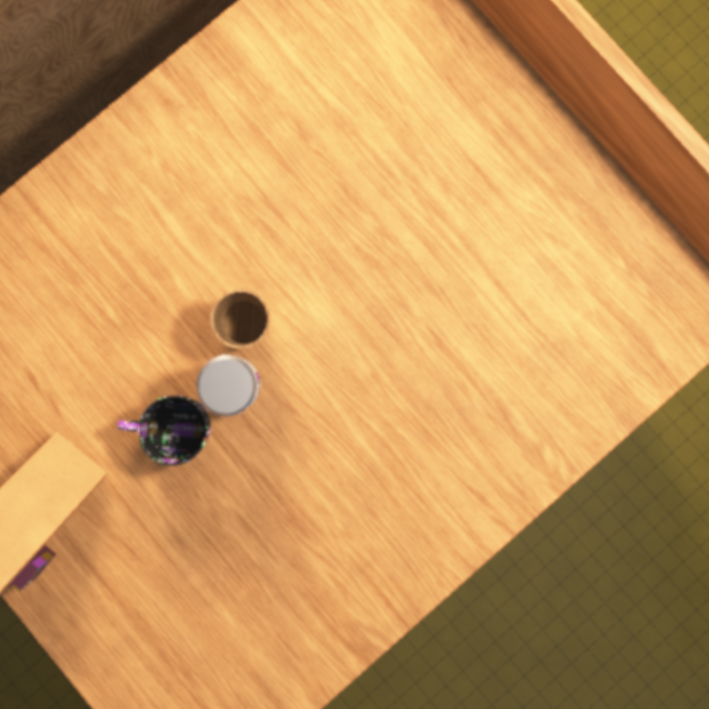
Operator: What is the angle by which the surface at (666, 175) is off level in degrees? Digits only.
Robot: 90
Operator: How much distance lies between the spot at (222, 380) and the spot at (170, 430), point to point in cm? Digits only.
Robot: 14.8
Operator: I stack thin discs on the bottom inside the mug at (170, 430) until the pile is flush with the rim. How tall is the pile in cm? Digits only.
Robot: 6.9
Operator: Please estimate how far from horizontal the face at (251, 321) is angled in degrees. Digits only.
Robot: 0
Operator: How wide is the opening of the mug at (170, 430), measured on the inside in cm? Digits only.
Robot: 7.5
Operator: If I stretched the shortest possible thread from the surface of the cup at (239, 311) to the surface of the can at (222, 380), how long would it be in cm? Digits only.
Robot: 0.9
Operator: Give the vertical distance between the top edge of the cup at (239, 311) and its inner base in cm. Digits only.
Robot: 8.2
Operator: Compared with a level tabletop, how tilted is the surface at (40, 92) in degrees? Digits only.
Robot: 90
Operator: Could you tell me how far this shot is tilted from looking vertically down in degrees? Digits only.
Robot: 4
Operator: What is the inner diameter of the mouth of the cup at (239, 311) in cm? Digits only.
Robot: 6.1
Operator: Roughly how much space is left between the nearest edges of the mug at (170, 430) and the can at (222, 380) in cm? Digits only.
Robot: 0.9
